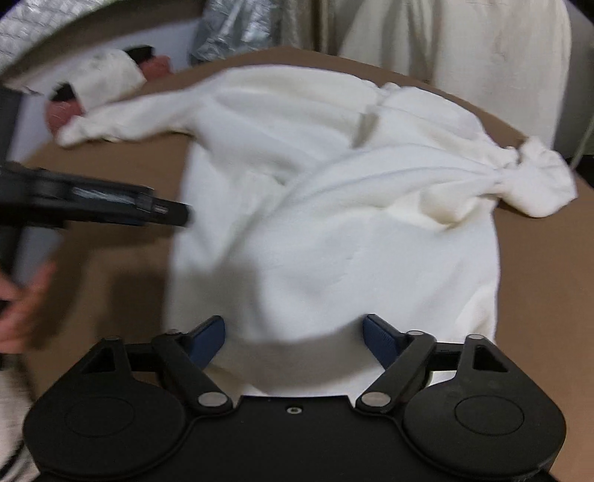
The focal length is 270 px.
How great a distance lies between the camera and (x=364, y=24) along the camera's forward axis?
720 mm

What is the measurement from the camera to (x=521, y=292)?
7.63 inches

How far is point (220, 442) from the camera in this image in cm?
4.2

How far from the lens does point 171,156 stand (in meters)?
0.296

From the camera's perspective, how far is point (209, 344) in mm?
110

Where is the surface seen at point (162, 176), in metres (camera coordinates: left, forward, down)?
(0.144, 0.271, -0.087)

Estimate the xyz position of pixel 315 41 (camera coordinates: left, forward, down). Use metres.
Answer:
(-0.113, 1.063, -1.066)

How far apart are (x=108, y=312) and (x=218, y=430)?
0.578ft

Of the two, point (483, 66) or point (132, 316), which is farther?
point (483, 66)

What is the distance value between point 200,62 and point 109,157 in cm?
83.8

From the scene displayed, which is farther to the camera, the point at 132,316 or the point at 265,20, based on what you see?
the point at 265,20

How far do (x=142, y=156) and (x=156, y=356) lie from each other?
0.317 meters

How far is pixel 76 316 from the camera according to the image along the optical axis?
165 mm

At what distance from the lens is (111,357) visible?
0.073 m

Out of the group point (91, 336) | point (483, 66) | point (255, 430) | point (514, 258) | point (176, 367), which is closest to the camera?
point (255, 430)

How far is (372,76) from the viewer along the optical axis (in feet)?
1.662

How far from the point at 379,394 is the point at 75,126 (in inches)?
22.28
